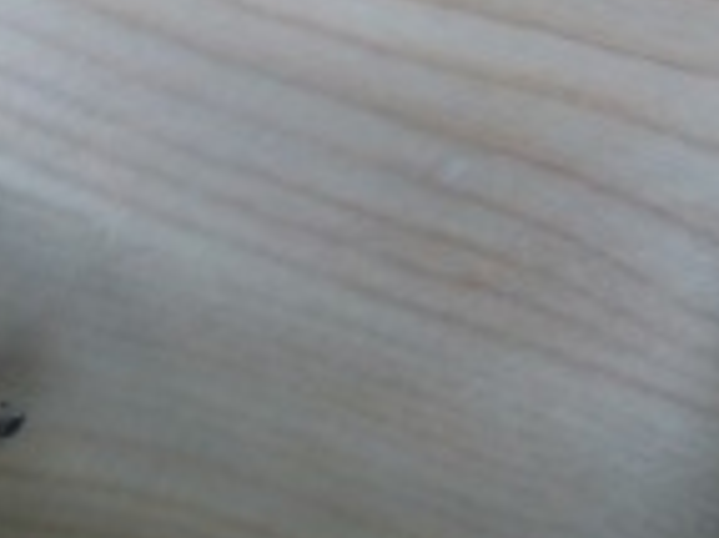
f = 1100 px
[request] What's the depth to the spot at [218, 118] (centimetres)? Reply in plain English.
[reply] The spot at [218, 118] has a depth from the camera of 11.3 cm.
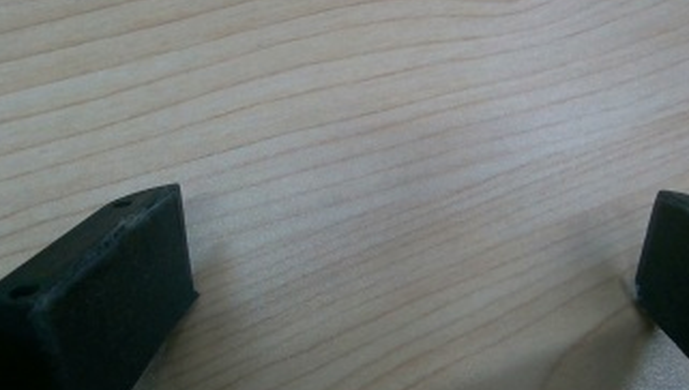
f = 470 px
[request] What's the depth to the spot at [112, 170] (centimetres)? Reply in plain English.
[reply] The spot at [112, 170] has a depth from the camera of 11.4 cm.
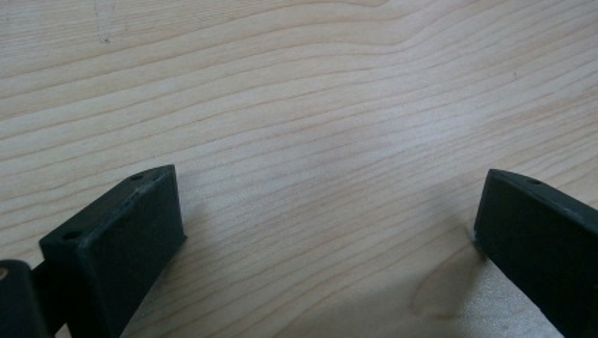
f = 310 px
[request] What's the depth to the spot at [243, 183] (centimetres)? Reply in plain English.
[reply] The spot at [243, 183] has a depth from the camera of 10.6 cm.
